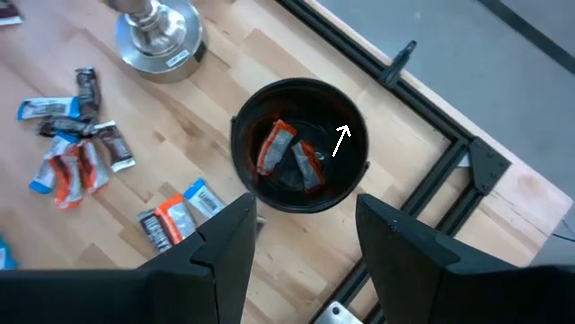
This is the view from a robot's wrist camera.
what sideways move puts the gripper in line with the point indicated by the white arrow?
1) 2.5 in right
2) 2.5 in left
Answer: 1
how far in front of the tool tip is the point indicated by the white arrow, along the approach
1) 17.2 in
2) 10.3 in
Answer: 2
